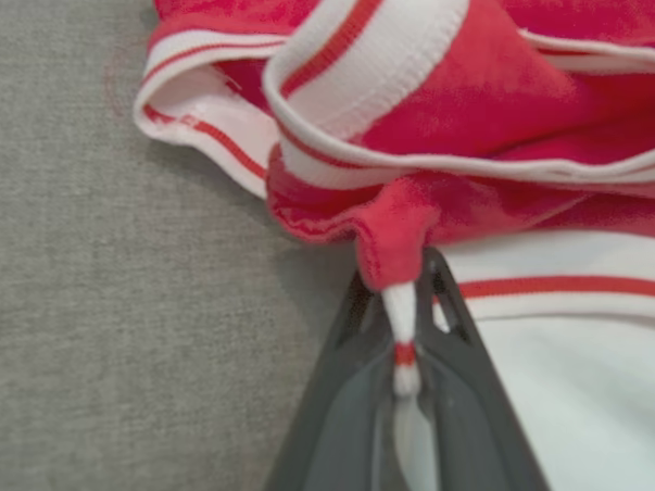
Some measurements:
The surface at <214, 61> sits 13 cm from the camera.
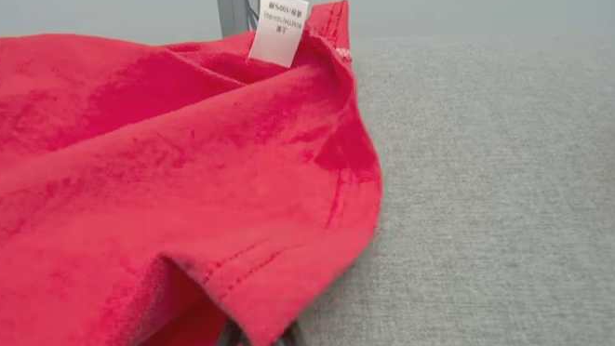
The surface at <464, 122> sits 23 cm from the camera.
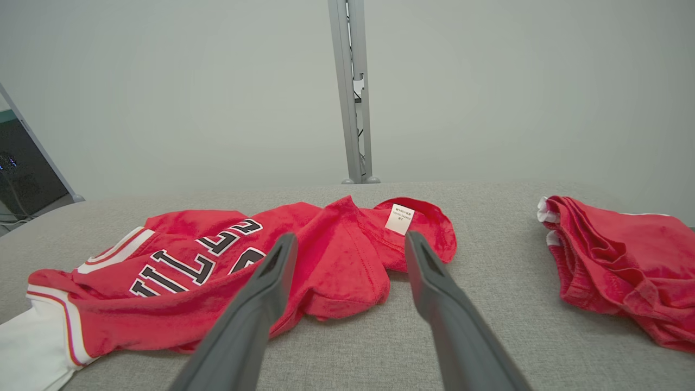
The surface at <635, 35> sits 50 cm from the camera.
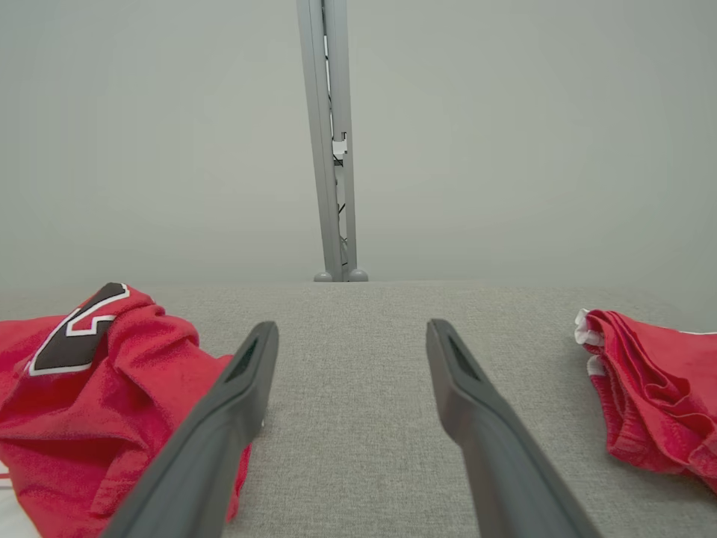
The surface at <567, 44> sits 58 cm from the camera.
